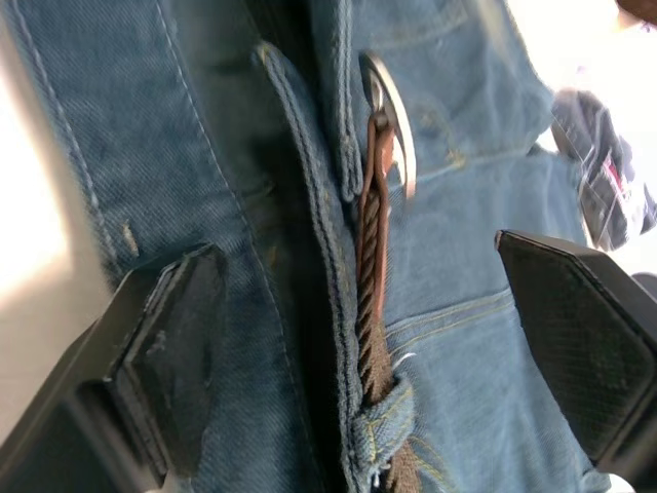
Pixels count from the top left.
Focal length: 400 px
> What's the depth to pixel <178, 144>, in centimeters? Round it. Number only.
10
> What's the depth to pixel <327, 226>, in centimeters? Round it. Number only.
11
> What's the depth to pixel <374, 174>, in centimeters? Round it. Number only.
11
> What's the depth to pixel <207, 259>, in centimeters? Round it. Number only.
9
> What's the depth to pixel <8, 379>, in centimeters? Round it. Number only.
8
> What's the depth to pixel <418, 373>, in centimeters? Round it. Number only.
15
